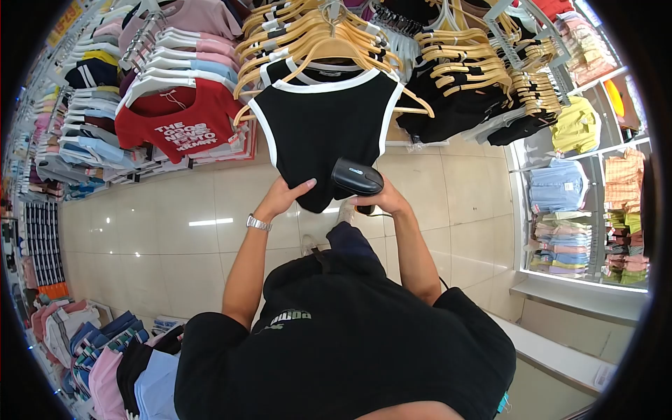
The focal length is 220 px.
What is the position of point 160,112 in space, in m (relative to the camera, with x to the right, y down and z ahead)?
(-0.497, -0.281, 0.437)

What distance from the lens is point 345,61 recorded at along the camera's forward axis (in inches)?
18.07

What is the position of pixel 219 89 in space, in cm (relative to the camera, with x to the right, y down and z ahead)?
(-27.5, -30.0, 43.1)

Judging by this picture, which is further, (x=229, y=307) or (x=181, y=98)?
(x=181, y=98)

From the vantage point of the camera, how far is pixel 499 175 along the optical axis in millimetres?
1532

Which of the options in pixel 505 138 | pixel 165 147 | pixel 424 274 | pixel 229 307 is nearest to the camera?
pixel 229 307

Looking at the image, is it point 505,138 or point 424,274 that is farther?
point 505,138

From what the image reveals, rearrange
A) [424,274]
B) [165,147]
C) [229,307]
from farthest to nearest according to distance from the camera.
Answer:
[165,147] → [424,274] → [229,307]

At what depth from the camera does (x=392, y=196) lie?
0.41m

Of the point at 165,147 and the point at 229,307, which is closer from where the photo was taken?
the point at 229,307

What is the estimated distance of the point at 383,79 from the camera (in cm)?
34.4

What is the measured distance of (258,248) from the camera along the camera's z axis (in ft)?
1.41

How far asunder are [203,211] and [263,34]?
3.984ft

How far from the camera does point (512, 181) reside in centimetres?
148.2

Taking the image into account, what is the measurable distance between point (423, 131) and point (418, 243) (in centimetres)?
54.5

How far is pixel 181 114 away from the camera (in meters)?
0.49

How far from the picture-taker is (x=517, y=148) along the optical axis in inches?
55.35

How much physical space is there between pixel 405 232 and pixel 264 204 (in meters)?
0.31

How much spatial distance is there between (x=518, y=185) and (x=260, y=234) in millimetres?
2185

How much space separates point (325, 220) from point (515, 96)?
126.1cm

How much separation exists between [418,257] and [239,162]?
1.17 m

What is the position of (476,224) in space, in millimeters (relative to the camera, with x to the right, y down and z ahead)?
(1196, 129, 1442)

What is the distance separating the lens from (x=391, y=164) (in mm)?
1489
